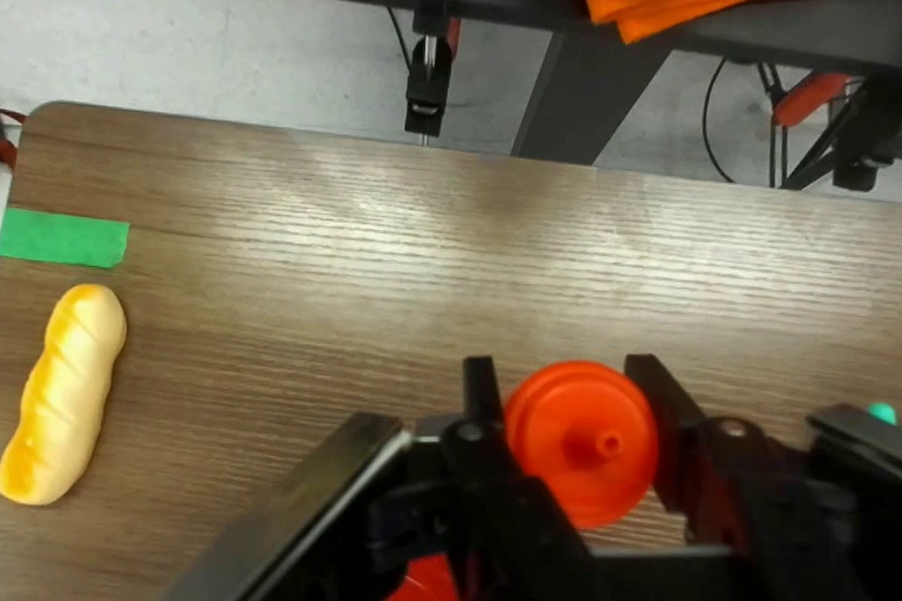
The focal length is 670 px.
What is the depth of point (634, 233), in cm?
34.3
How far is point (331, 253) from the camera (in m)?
0.33
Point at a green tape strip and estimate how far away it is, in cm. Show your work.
Position in the image: (42, 236)
Edge pixels: (1, 231), (125, 247)
Span in pixels = √((125 - 1)² + (247 - 231)²) = 125 px
Actual span ≈ 5.9 cm
Depth = focal length × actual span / span in pixels = 670 × 5.9 / 125 = 31.6 cm
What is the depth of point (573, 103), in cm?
63.8
